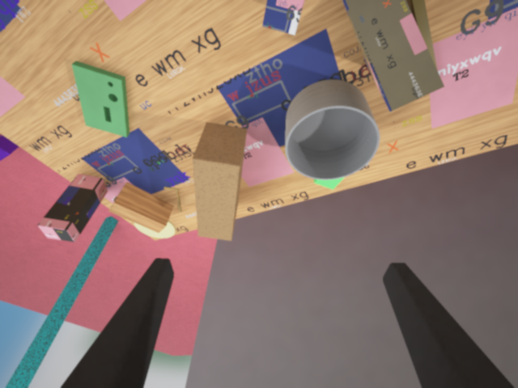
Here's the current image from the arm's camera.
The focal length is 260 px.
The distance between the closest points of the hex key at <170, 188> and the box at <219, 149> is 5.2 centimeters.
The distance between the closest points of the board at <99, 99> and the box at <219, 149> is 10.4 centimeters.
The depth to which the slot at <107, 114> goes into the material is 0.8 centimeters.
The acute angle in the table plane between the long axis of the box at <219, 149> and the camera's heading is 4 deg.
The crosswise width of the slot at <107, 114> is 0.8 centimeters.
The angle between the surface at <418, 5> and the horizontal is 1 deg.
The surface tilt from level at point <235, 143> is 90 deg.
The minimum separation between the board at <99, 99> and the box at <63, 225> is 11.9 centimeters.
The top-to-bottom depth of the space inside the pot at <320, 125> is 5.8 centimeters.
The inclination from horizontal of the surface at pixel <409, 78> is 47 deg.
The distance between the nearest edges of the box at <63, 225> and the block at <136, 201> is 2.5 centimeters.
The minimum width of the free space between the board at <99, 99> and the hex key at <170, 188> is 11.2 centimeters.
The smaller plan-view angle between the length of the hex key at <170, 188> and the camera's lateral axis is 83 deg.
